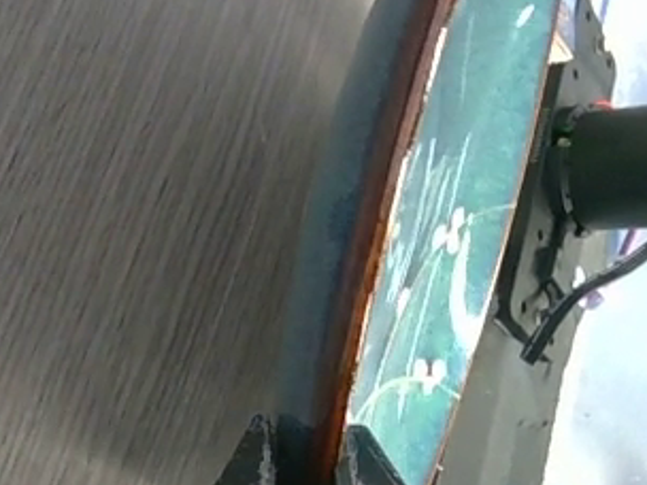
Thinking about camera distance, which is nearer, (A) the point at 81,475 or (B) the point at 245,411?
(A) the point at 81,475

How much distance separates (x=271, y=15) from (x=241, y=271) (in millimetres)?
82

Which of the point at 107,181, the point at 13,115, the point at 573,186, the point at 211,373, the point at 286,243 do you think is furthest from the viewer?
the point at 573,186

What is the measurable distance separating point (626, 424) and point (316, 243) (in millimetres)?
485

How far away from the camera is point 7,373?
0.634ft

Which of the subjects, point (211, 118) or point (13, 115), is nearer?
point (13, 115)

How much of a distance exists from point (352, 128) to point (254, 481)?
59 millimetres

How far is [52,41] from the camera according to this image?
8.18 inches

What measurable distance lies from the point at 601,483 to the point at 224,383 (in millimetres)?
355

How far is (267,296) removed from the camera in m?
0.268

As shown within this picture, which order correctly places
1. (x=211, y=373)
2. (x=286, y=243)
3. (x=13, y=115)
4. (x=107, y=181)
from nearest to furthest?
(x=13, y=115) < (x=107, y=181) < (x=211, y=373) < (x=286, y=243)

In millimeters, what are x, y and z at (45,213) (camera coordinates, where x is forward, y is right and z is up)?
(204, -67, 7)

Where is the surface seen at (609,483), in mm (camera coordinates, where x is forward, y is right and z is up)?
(529, 187, -157)

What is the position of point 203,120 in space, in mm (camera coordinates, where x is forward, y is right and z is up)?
(248, -35, 35)

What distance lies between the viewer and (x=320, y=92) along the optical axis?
29.4 centimetres

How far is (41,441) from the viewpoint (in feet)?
0.654

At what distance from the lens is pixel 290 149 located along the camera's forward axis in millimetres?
280

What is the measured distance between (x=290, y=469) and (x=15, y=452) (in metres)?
0.094

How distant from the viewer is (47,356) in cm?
20.2

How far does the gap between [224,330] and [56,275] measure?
6.1cm

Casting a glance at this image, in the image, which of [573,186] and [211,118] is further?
[573,186]

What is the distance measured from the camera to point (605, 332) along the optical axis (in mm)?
526

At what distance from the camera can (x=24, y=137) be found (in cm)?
20.0
